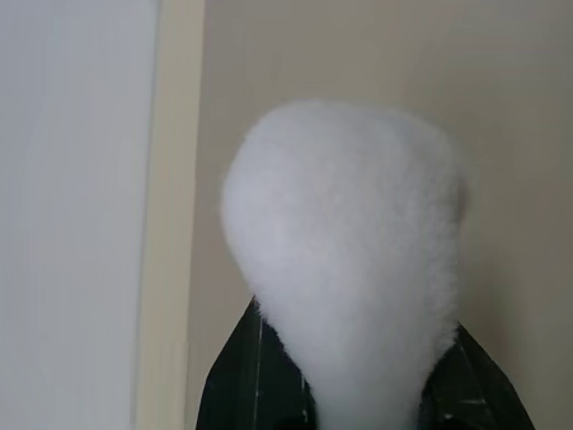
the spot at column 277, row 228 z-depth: 0.06 m.
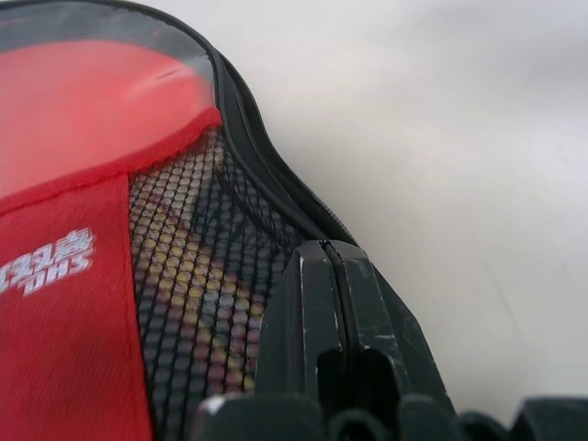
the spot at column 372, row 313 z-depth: 0.07 m.
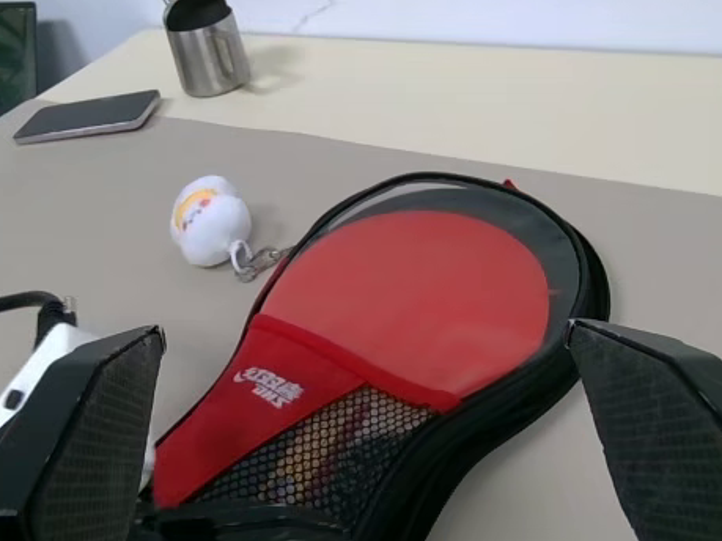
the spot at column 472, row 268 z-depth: 0.35 m.
